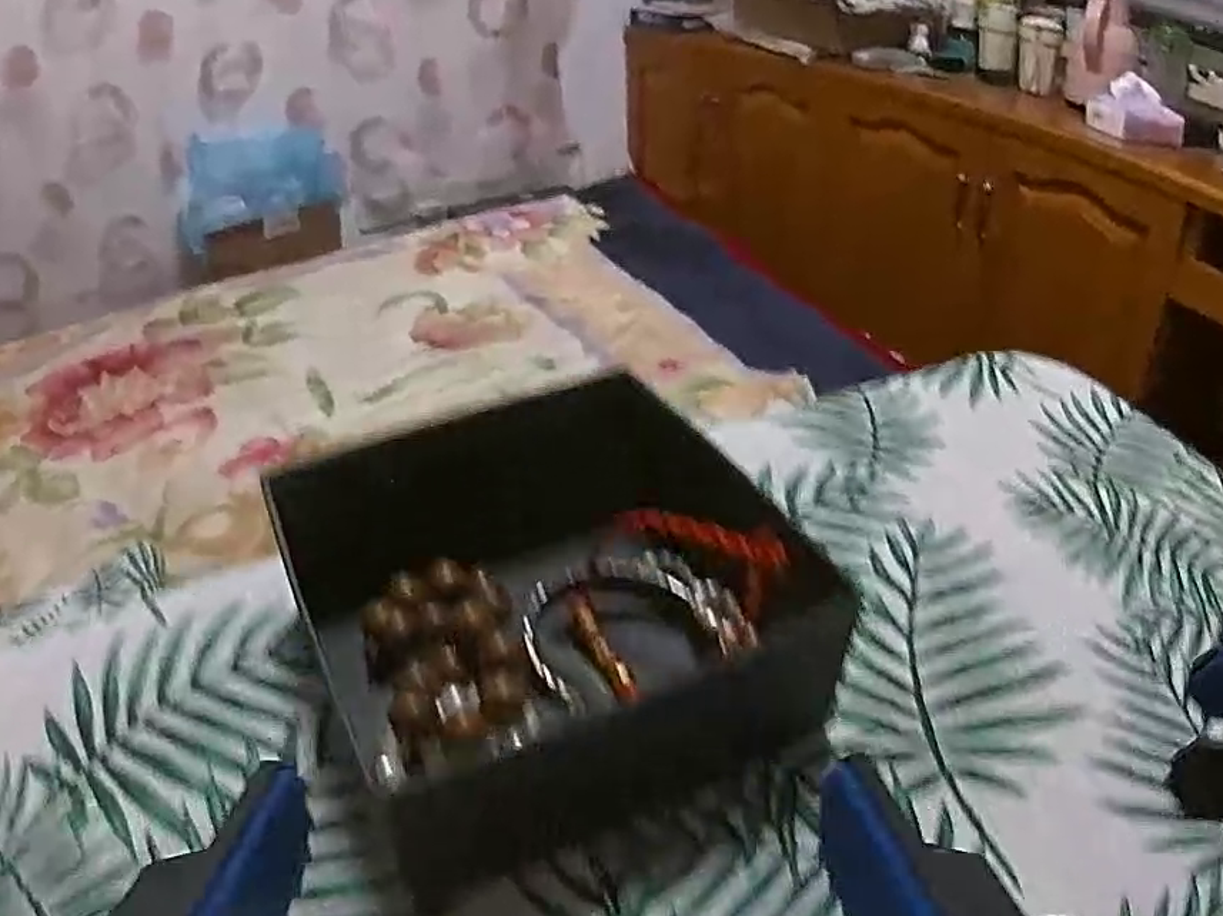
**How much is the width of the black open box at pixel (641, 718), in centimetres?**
roughly 14 cm

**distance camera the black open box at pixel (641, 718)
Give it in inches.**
roughly 8 in

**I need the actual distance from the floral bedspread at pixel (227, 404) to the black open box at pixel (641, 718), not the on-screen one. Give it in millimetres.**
roughly 922 mm

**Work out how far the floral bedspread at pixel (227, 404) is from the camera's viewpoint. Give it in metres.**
roughly 0.99 m

